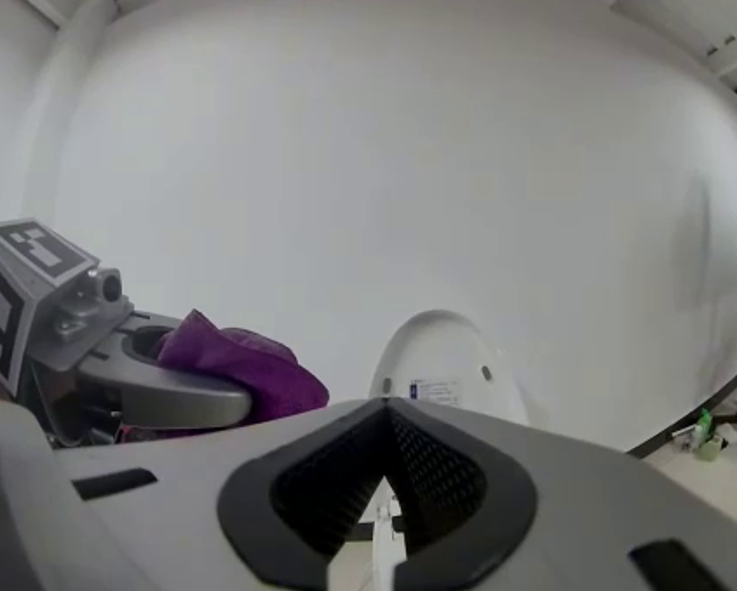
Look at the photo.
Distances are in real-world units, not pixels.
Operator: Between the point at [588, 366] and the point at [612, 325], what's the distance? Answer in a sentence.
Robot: It's about 0.205 metres.
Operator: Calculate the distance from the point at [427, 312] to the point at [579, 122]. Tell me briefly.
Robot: ~1.051 metres
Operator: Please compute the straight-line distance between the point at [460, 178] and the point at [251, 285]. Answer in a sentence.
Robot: My estimate is 0.715 metres.
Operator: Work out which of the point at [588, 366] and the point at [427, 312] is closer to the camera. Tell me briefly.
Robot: Should be the point at [427, 312].
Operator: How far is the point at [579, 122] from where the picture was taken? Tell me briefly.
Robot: 0.757 metres from the camera.
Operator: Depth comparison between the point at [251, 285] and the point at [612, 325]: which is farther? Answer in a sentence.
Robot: I think the point at [612, 325].
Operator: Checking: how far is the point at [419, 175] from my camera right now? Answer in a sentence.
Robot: I'd say 0.749 metres.
